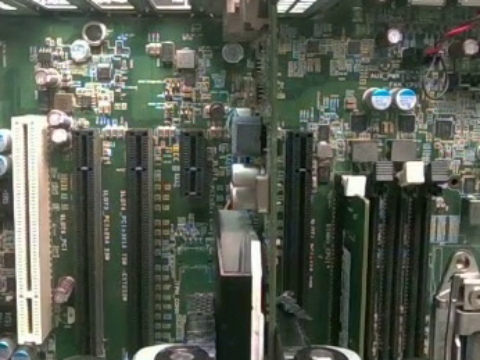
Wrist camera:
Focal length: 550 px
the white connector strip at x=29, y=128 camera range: 20.0 centimetres.
